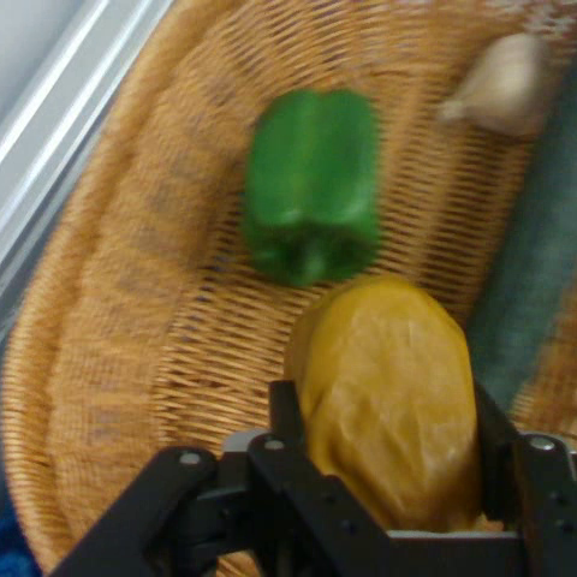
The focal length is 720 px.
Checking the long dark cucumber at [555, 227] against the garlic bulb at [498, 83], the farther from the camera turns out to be the garlic bulb.
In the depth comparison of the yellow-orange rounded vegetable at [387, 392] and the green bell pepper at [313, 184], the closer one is the yellow-orange rounded vegetable.
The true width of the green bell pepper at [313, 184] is 5.8 centimetres.
